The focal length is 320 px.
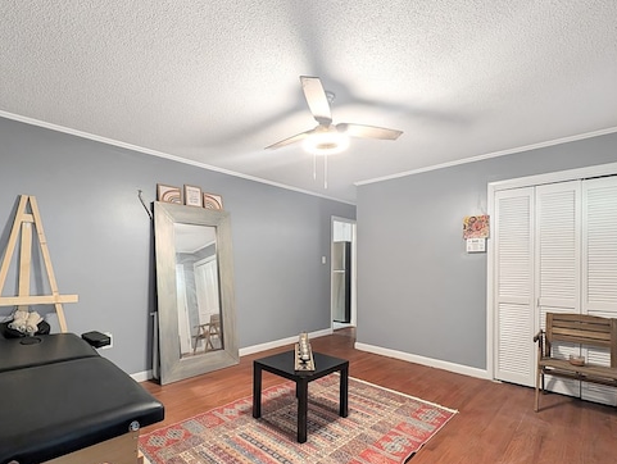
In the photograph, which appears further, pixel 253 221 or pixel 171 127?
pixel 253 221

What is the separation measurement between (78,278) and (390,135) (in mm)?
3005

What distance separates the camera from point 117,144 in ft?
10.7

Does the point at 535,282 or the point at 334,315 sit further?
the point at 334,315

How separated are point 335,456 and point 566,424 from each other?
1.90 metres

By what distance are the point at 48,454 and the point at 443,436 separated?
236cm

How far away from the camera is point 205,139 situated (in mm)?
3191

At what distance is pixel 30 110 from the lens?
2.62 metres

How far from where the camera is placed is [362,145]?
3320 millimetres

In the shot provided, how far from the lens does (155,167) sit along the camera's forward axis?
3564mm

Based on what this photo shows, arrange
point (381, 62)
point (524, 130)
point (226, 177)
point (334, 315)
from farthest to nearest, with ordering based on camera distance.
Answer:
point (334, 315) > point (226, 177) > point (524, 130) > point (381, 62)

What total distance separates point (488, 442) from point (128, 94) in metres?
3.56

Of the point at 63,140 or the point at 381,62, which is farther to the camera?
the point at 63,140

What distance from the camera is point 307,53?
1.88m

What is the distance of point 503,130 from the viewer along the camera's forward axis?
2.92 m

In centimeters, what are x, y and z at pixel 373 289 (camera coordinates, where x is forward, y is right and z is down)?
(442, 91, 81)

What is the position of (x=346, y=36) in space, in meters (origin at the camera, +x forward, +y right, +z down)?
(1.75, 0.20, -1.00)

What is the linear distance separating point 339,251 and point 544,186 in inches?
148

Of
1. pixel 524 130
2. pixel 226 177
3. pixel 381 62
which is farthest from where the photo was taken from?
pixel 226 177

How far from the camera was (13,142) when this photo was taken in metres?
2.69

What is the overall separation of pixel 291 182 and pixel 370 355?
2.70m

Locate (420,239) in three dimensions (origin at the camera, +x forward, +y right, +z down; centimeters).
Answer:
(402, 140, 11)

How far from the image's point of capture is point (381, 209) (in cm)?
444
